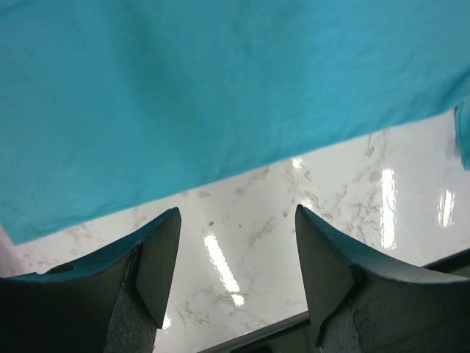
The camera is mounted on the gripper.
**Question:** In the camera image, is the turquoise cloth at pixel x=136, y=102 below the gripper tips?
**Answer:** no

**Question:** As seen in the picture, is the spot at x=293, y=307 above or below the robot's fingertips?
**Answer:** below

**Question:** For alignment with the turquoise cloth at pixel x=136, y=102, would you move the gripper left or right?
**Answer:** left

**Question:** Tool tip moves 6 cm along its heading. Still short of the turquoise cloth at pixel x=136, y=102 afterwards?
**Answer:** yes

